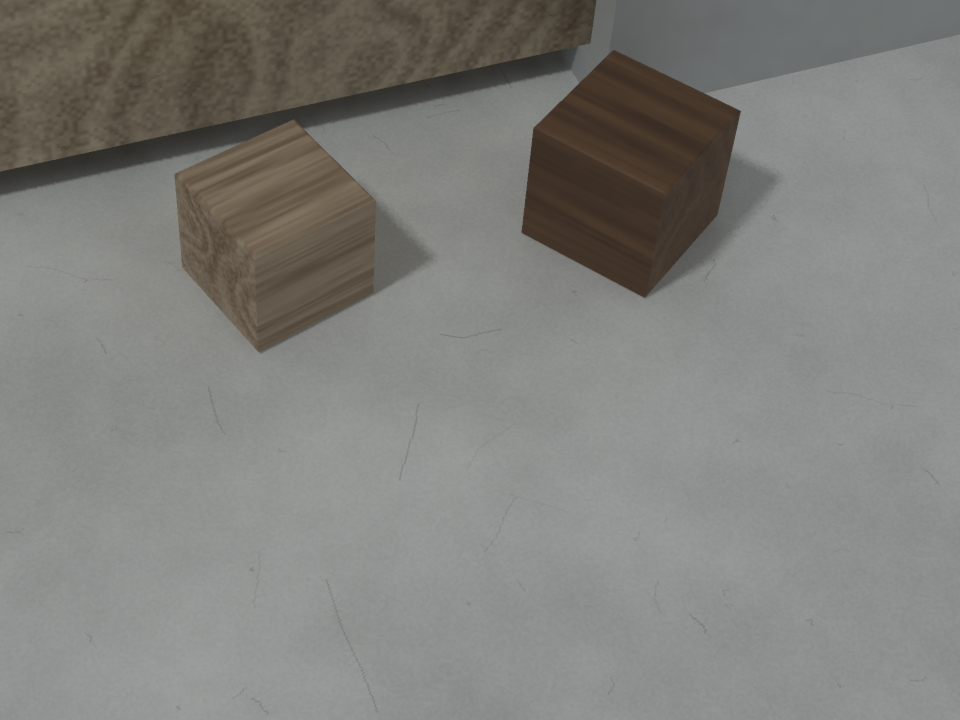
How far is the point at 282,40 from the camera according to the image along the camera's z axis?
0.412m

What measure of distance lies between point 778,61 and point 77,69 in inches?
6.70

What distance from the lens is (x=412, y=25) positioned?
42.3 cm

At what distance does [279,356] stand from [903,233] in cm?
14.7

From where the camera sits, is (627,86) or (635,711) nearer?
(635,711)

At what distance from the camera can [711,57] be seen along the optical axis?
446mm

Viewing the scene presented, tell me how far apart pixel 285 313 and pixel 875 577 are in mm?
131

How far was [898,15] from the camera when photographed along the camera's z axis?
0.461 meters

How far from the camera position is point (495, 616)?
353 mm

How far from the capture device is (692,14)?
0.432m

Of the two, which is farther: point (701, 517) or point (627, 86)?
point (627, 86)

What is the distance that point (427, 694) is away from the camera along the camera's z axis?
341mm

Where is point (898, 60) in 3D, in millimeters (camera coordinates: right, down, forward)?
(105, -75, 467)

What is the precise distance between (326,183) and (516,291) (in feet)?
0.168

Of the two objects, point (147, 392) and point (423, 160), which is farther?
point (423, 160)

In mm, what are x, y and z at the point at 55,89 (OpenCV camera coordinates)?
(-91, -58, 398)

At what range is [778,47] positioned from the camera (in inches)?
17.81

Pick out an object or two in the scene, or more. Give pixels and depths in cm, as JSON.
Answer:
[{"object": "cube", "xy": [276, 233], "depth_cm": 37.3}]
